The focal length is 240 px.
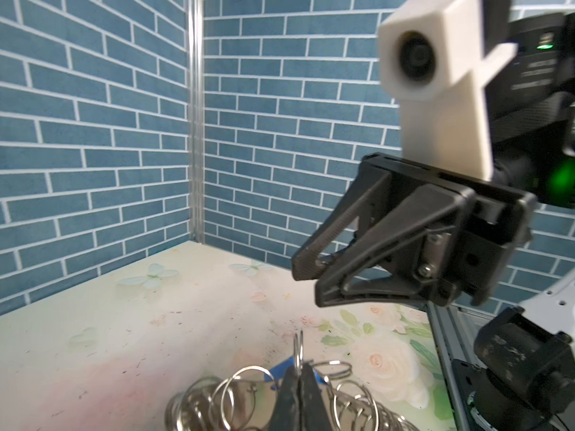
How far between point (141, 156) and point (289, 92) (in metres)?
0.396

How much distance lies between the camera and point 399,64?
0.106 metres

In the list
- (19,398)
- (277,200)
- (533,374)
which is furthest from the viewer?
(277,200)

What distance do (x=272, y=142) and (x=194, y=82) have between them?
27.4cm

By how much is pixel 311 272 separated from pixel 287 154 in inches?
22.39

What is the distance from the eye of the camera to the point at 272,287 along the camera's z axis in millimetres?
580

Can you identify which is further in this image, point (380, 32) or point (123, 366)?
point (123, 366)

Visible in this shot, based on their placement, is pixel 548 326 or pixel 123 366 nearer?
pixel 548 326

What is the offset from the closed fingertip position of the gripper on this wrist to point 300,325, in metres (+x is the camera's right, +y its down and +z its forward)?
(0.024, 0.145, 0.370)

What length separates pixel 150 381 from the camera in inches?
12.77

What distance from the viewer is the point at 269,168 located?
2.305ft

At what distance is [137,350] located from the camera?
37.0 cm

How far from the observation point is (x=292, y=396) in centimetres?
7.1

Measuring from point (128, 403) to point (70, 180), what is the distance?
1.354ft

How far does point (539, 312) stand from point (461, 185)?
29.4 cm

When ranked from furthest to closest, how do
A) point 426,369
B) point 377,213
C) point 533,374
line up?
1. point 426,369
2. point 533,374
3. point 377,213

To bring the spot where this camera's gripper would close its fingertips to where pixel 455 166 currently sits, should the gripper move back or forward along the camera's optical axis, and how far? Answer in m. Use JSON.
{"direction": "forward", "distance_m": 0.036}

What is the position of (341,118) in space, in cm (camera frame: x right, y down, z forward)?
(13.3, -21.6, 60.0)

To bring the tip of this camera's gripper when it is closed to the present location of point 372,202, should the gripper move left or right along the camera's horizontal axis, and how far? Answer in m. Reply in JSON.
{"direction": "right", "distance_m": 0.046}

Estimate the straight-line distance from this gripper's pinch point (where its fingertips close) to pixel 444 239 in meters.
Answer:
0.088

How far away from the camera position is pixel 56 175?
474 millimetres

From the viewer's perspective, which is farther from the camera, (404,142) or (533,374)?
(533,374)

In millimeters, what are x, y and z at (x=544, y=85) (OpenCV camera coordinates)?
(140, -66, 131)

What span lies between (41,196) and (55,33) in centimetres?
26.0

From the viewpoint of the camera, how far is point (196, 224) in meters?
0.819

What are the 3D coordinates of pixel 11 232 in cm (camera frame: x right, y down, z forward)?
(-46.7, 2.6, 42.8)

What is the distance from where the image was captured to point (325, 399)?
0.287 m
